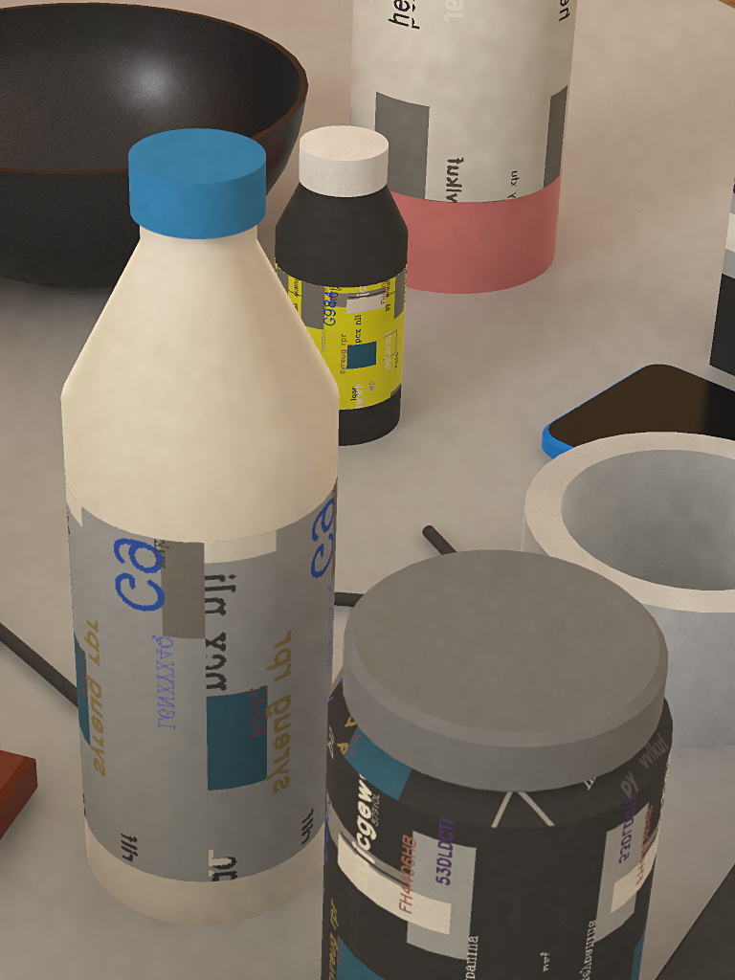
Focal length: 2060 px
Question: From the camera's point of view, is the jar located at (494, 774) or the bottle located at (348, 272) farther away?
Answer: the bottle

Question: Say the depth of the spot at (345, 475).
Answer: approx. 71.3 cm

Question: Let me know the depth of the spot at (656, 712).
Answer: approx. 41.4 cm

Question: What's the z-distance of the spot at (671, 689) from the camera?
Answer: approx. 58.4 cm

